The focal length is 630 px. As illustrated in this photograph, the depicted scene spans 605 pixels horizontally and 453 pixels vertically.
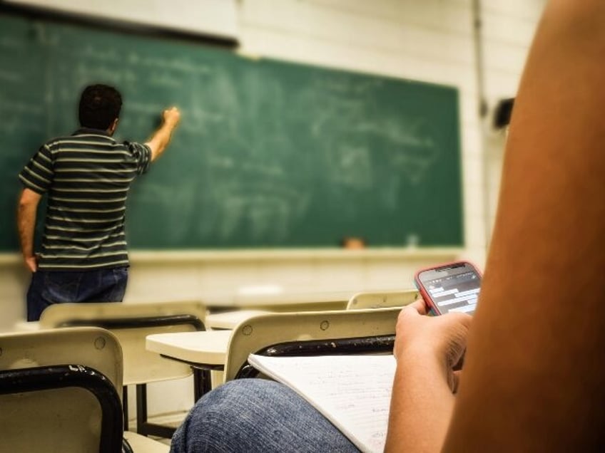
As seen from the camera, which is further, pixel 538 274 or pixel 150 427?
pixel 150 427

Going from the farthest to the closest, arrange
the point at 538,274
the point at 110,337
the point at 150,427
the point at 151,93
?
the point at 151,93 > the point at 150,427 > the point at 110,337 > the point at 538,274

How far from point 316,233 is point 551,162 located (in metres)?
3.83

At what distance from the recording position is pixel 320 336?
4.71 feet

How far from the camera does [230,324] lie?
2121mm

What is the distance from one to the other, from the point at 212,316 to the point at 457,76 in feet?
10.9

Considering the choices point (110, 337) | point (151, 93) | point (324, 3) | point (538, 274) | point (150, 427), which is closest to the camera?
point (538, 274)

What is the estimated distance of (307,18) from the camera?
4.21 meters

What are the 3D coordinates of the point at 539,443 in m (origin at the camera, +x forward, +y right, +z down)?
(0.35, 0.13, 0.12)

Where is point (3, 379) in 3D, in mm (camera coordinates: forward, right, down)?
(1047, -498, 256)

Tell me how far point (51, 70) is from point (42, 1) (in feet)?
1.18

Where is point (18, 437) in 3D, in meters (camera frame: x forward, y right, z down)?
(1.14, -0.52, 0.38)

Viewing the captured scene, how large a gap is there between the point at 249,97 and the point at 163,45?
0.60 m

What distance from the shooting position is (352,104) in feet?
14.2

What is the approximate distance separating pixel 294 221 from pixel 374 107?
1.05 m

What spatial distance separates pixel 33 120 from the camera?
3.23 m

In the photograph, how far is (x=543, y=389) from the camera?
13.2 inches

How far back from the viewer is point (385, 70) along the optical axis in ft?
14.9

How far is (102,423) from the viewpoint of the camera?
1179 mm

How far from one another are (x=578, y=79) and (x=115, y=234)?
10.1 ft

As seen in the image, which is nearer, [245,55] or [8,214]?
[8,214]

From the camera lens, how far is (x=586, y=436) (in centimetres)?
35

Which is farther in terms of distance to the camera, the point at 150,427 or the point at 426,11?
the point at 426,11
